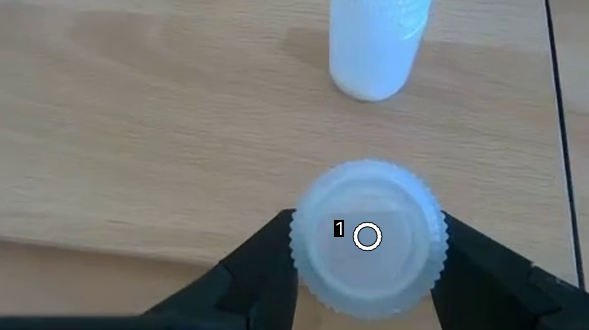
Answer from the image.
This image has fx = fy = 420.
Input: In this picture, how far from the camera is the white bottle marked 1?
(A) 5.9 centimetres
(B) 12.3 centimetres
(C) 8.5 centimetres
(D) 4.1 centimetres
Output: C
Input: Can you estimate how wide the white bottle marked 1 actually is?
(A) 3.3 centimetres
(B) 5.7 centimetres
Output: A
